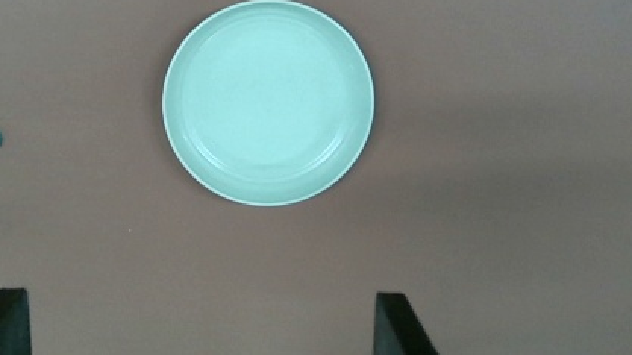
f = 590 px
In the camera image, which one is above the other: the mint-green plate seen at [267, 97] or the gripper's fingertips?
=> The mint-green plate seen at [267, 97].
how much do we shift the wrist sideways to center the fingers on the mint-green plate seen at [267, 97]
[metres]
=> Right by 0.035 m.
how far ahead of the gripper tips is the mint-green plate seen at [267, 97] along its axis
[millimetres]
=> 408 mm.
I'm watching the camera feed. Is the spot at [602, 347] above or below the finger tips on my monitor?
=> Below.
